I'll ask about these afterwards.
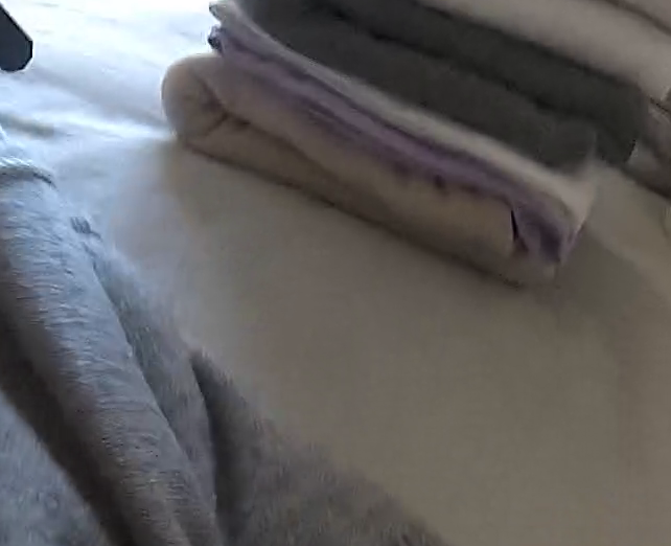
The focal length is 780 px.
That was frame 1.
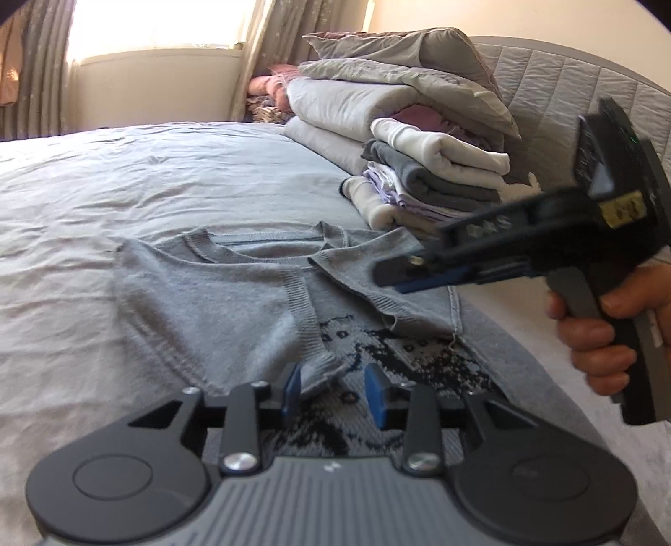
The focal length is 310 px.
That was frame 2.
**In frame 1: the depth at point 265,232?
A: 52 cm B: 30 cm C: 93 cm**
B: 30 cm

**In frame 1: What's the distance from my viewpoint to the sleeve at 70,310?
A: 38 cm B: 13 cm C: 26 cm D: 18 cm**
D: 18 cm

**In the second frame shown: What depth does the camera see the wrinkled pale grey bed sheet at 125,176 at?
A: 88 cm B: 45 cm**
B: 45 cm

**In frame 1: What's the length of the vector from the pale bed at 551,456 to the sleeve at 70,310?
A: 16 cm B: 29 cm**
A: 16 cm

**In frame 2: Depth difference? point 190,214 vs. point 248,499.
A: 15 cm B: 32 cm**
B: 32 cm

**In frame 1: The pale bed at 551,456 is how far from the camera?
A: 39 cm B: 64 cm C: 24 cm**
C: 24 cm

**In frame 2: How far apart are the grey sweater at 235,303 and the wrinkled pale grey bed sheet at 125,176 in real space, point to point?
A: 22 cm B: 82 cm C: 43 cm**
C: 43 cm

